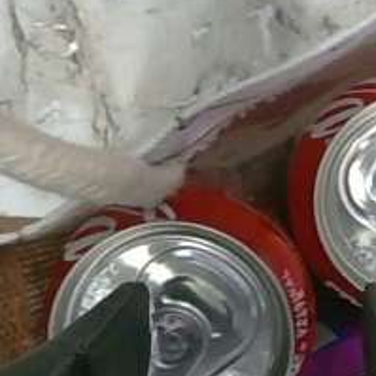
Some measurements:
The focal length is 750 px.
**How far back from the lens is pixel (321, 309)?
A) 20 centimetres
B) 43 centimetres**
A

**Roughly how far is pixel (321, 309) from the red can near (202, 373) in the actual scene?
A) 5 centimetres
B) 3 centimetres**
A

**Between pixel (222, 274) and pixel (367, 8), how far is it?
A) 8 centimetres
B) 17 centimetres
C) 4 centimetres
D) 2 centimetres**
B

**which is nearer, pixel (367, 8) or the red can near (202, 373)
A) the red can near (202, 373)
B) pixel (367, 8)**
A

**Find the depth of pixel (297, 19).
A) 117 centimetres
B) 29 centimetres
C) 58 centimetres**
B

**If I drew a straight line from pixel (190, 365) to pixel (297, 19), how long would it be?
A) 17 centimetres
B) 33 centimetres**
A

**Checking: how far is pixel (57, 127) from pixel (329, 282)?
A) 15 centimetres
B) 10 centimetres**
A

**Can you tell me whether pixel (57, 127) or pixel (222, 274) is closer to the camera?
A) pixel (57, 127)
B) pixel (222, 274)**
B

